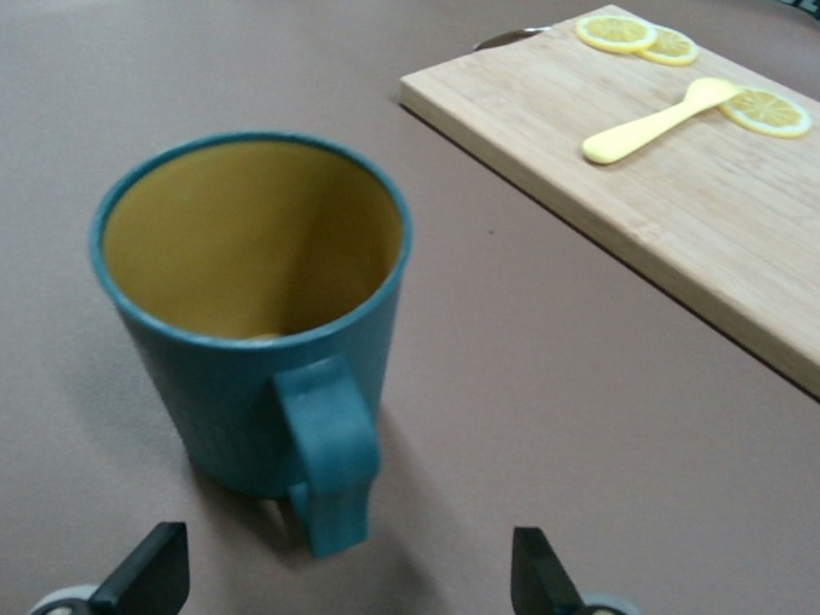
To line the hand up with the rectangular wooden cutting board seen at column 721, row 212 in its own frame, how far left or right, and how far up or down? right: 19.2 cm / up: 12.3 cm
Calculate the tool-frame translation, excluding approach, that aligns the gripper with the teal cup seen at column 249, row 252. left: 3.9 cm / up: 9.3 cm
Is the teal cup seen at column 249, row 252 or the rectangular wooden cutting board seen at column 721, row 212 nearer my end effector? teal cup
